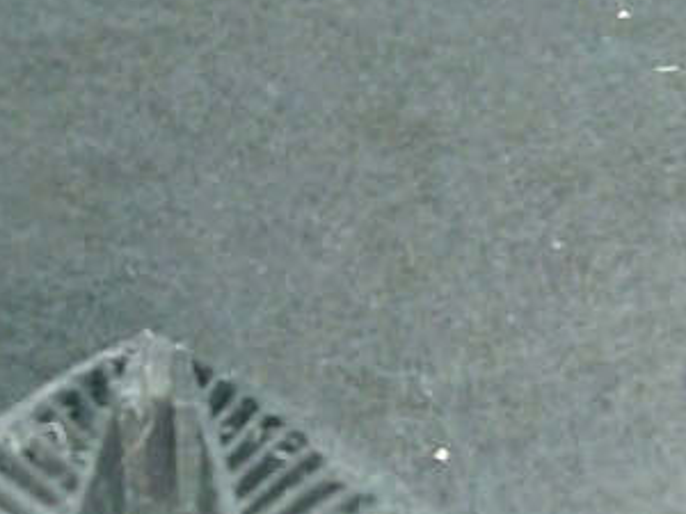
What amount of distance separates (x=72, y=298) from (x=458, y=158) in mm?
72

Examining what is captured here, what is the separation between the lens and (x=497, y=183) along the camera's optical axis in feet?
0.608

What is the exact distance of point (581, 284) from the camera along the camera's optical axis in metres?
0.185

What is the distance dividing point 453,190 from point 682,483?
63 millimetres

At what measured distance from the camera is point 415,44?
0.186 m

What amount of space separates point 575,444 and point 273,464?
0.088 meters

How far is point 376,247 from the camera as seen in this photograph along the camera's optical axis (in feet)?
0.598

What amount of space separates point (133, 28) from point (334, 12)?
0.036m

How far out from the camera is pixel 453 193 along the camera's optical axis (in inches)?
7.26

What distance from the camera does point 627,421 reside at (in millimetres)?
184

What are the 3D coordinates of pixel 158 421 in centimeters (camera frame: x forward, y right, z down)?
(12.3, -2.2, 2.0)

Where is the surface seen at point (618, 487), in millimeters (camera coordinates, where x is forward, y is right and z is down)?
(183, 46, 39)

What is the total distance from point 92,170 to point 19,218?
0.015 metres

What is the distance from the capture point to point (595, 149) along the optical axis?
0.615ft

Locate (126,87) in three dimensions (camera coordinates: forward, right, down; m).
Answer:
(0.181, -0.039, -0.030)

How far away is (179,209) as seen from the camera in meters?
0.180

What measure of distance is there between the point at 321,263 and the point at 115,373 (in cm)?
6.4

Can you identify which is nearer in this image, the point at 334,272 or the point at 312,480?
the point at 312,480

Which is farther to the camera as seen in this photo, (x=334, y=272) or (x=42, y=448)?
(x=334, y=272)

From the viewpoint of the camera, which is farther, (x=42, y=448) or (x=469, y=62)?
(x=469, y=62)

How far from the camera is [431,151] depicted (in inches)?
7.27
